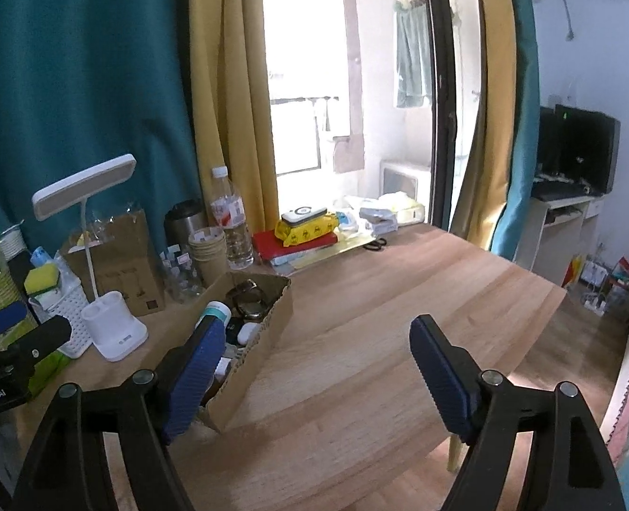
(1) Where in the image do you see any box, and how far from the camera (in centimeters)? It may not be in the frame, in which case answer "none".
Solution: (x=251, y=355), 36 centimeters
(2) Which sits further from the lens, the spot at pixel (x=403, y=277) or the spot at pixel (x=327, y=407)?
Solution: the spot at pixel (x=403, y=277)
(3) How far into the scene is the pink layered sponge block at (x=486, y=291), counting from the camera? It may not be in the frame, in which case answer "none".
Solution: none
